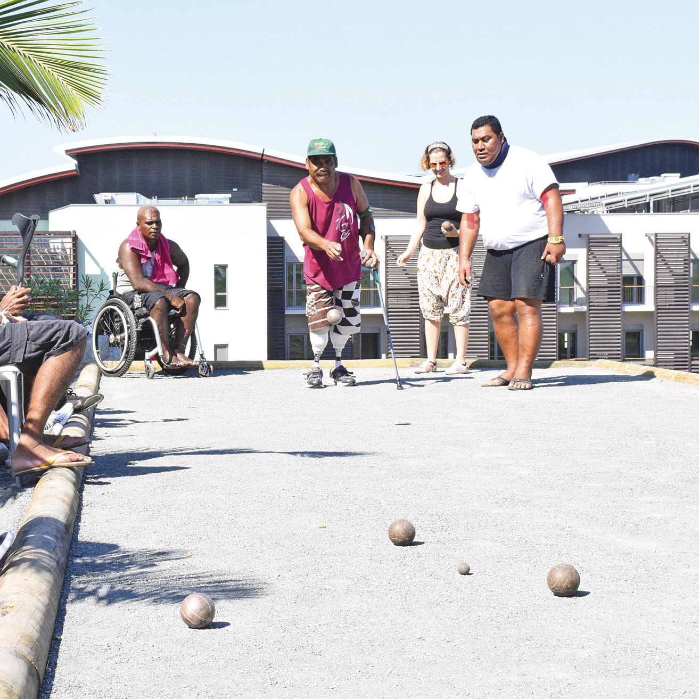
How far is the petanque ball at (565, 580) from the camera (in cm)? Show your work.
Endpoints: (547, 579), (580, 579)
Actual span ~ 9.0 cm
Span in the image = 580 - 547 = 33 px
Focal length ~ 1090 px
Distance = focal length * actual span / span in the image = 1090 * 9.0 / 33 = 297.3 cm
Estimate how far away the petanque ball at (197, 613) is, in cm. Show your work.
Endpoints: (197, 593), (197, 628)
Actual span ~ 8.8 cm
Span in the image = 628 - 593 = 35 px
Distance = focal length * actual span / span in the image = 1090 * 8.8 / 35 = 274.1 cm
